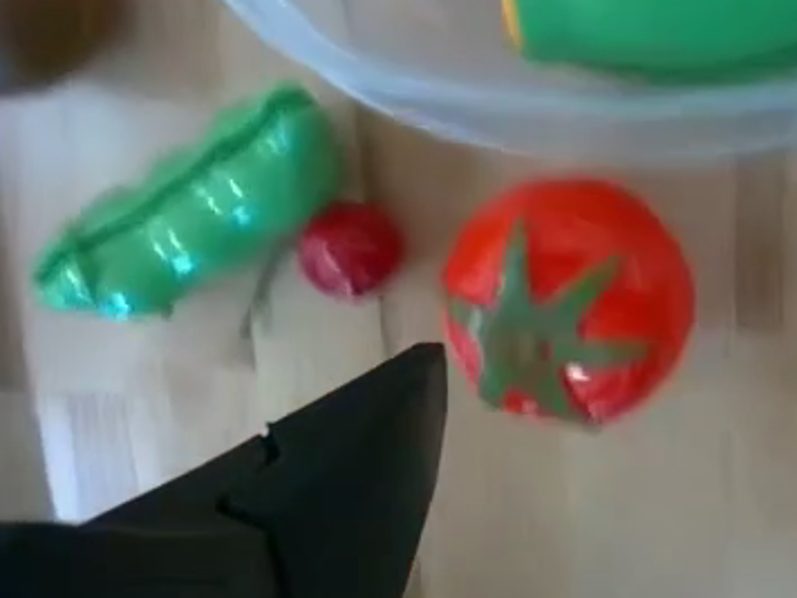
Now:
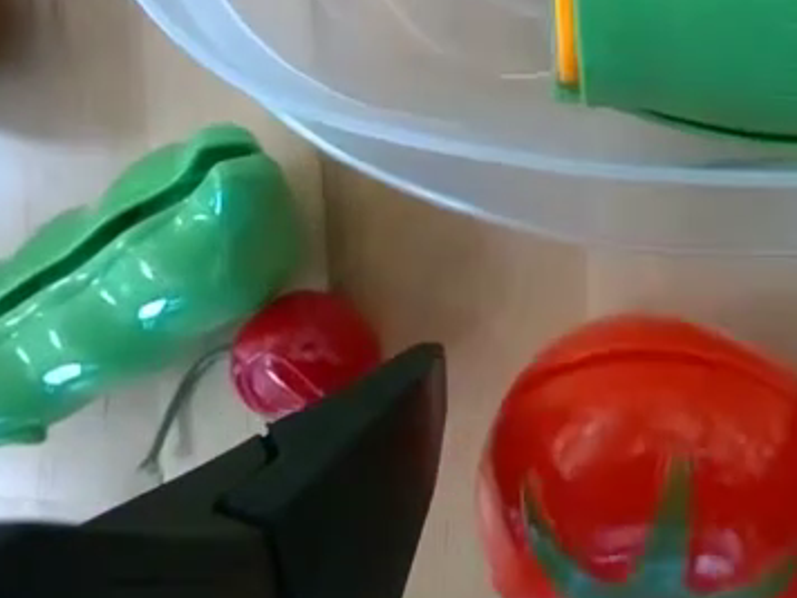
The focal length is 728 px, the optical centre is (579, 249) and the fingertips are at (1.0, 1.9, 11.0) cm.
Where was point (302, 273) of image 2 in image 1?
[346, 189]
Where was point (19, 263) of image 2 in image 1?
[147, 185]
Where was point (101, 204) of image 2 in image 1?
[198, 142]
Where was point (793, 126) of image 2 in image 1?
[672, 67]
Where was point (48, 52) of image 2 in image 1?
[150, 34]
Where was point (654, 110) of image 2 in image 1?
[575, 65]
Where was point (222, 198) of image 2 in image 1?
[286, 134]
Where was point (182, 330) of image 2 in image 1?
[263, 230]
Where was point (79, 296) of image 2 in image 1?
[192, 206]
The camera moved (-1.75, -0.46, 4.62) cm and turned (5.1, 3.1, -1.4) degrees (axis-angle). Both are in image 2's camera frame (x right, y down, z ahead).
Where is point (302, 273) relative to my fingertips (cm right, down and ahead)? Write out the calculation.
Match in image 1: (346, 189)
Lens distortion: small
With the camera's turn undone = (346, 189) rotated by (-5.1, -3.1, 1.4) degrees = (303, 247)
Parallax in y = 247 - 273 = -26 px
Pixels from centre = 247 - 249 = -2 px
Depth = (focal length * move down - pixels from centre * move ahead) / parallax = (728 * (-0.46) - (-2) * 4.62) / (-26) = (-334.88 - (-9.24)) / (-26) = -325.64 / (-26) = 12.5 cm
Right of the camera = (x - centre x) * depth / focal length = (302 - 579) * 12.5 / 728 = -4.8 cm
Down from the camera = (y - centre y) * depth / focal length = (273 - 249) * 12.5 / 728 = 0.4 cm
Offset = (right, down, depth) - fingertips = (-4.8, 0.4, 12.5) - (1.0, 1.9, 11.0) = (-5.8, -1.5, 1.5) cm
Would closing now pinch that exact spot? no
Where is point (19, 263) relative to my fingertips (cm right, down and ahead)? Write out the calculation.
Match in image 1: (147, 185)
Lens distortion: small
With the camera's turn undone = (147, 185) rotated by (-5.1, -3.1, 1.4) degrees = (95, 238)
Parallax in x = 95 - 19 = 76 px
Pixels from centre = 95 - 579 = -484 px
Depth = (focal length * move right - pixels from centre * move ahead) / parallax = (728 * (-1.75) - (-484) * 4.62) / 76 = (-1274 - (-2236.08)) / 76 = 962.08 / 76 = 12.7 cm
Right of the camera ≈ -9.9 cm
Down from the camera ≈ 0.2 cm
Offset = (right, down, depth) - fingertips = (-9.9, 0.2, 12.7) - (1.0, 1.9, 11.0) = (-10.9, -1.7, 1.7) cm
Would closing now pinch that exact spot? no
